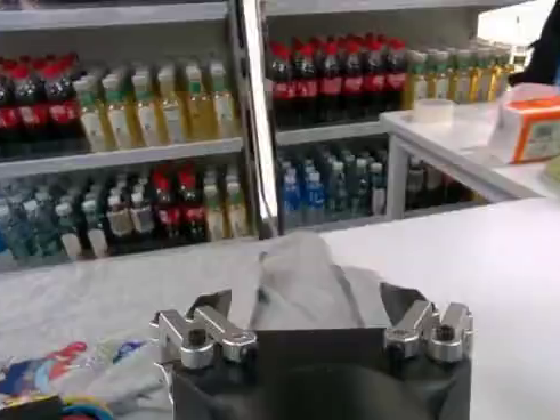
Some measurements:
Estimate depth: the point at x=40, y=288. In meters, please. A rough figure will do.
0.39 m
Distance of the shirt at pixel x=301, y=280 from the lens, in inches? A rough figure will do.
15 in
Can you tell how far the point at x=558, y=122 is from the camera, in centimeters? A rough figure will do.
59 cm
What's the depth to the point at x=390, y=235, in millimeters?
436 mm
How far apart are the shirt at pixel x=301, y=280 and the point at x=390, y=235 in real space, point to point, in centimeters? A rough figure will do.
13 cm
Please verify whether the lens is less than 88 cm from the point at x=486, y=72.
No
